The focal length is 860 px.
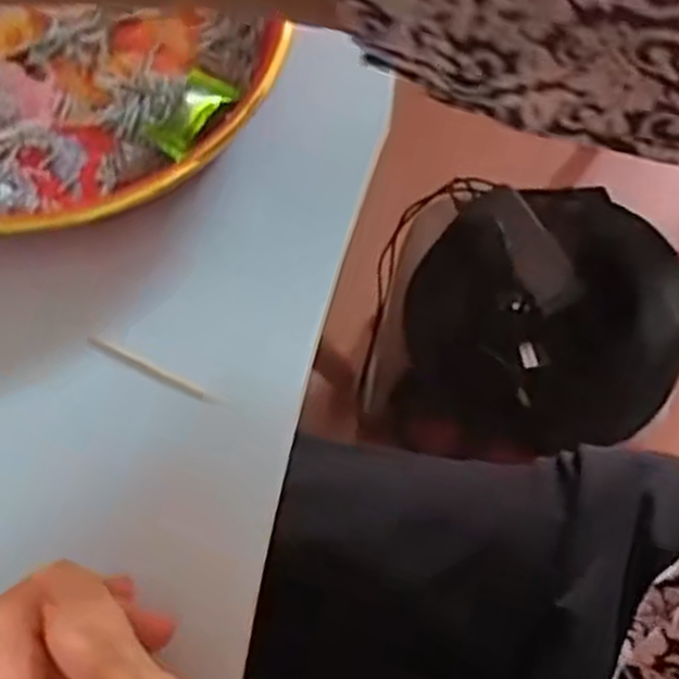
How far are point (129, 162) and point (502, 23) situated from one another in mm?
178

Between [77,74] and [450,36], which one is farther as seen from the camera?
[77,74]

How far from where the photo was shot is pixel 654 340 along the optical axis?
2.412 feet

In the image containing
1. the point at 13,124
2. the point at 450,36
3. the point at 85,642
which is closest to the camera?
the point at 85,642

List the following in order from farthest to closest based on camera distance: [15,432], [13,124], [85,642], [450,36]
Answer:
[13,124], [15,432], [450,36], [85,642]

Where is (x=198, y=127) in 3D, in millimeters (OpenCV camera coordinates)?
(-62, -92, 376)

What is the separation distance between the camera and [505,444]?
0.766m

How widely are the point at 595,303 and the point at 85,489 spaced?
538 mm

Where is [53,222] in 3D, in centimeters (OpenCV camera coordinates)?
(-11.2, -4.6, 33.4)

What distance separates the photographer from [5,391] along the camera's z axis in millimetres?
332

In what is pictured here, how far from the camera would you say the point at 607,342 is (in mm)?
732

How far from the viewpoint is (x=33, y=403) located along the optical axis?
331 millimetres

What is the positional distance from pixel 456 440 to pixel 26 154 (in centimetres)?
50.0

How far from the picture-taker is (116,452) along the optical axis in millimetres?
335

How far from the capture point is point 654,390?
0.744 meters

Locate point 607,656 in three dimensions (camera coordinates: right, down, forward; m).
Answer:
(0.127, 0.151, 0.413)

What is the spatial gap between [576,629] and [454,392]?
353mm

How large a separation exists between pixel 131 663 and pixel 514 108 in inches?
7.92

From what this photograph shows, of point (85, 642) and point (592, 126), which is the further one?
point (592, 126)

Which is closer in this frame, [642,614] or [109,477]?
[109,477]

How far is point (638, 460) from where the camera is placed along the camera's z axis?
0.483 meters

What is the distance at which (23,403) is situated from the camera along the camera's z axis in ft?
1.083

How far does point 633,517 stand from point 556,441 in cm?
32.3
